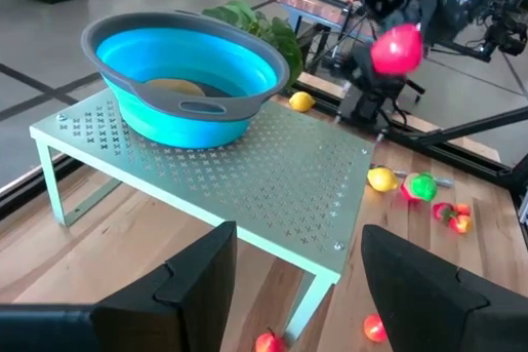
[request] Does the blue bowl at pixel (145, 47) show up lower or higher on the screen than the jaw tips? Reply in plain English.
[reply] In the camera image, the blue bowl at pixel (145, 47) appears higher than the jaw tips.
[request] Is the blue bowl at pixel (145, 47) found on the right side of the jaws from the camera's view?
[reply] no
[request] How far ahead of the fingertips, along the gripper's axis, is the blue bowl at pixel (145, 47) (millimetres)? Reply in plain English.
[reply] The approach-axis offset between the TCP and the blue bowl at pixel (145, 47) is 313 mm.
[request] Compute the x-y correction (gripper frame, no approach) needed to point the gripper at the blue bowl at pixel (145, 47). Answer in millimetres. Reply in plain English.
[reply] Aligning the claw with the blue bowl at pixel (145, 47) in the gripper's frame takes 153 mm left and 75 mm up.
